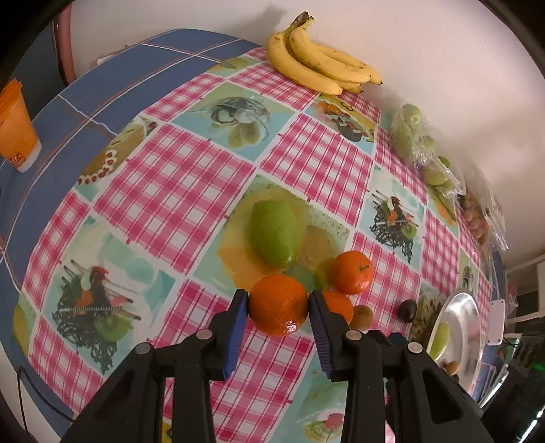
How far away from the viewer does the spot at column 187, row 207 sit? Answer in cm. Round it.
17 centimetres.
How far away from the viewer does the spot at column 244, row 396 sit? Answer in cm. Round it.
13 centimetres.
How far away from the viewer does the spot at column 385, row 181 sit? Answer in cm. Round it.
26 centimetres.
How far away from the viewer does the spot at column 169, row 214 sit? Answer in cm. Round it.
16 centimetres.
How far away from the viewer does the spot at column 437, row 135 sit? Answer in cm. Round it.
31 centimetres.
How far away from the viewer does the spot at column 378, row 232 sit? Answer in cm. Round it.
23 centimetres.
